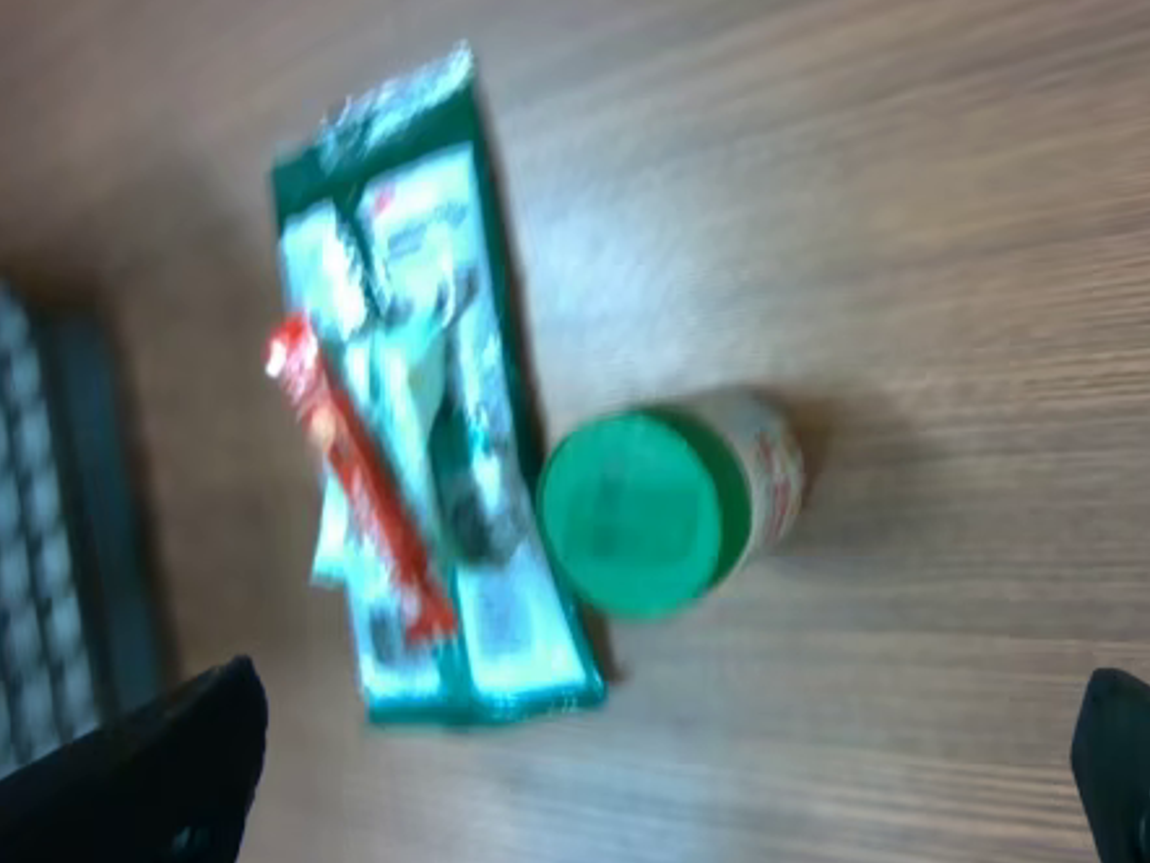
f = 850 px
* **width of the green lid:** 68 millimetres.
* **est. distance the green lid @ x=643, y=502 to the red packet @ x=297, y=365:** 189 millimetres.
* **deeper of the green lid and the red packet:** The red packet.
